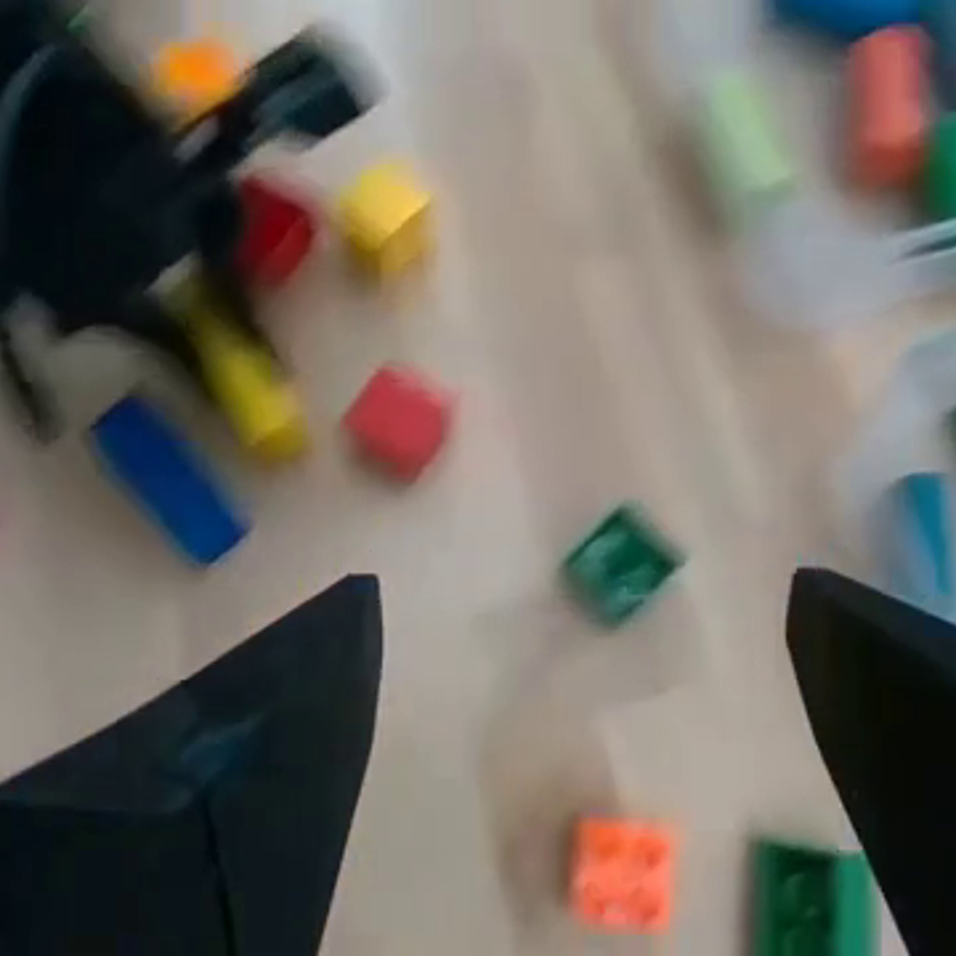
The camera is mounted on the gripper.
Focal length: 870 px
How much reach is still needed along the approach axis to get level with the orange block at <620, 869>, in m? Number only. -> 0.123
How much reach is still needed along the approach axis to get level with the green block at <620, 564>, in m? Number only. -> 0.188
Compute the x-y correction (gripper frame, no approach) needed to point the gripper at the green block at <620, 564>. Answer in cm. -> right: 3.5 / down: 8.5
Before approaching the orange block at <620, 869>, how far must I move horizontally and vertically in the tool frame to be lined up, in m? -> right: 0.030 / down: 0.164
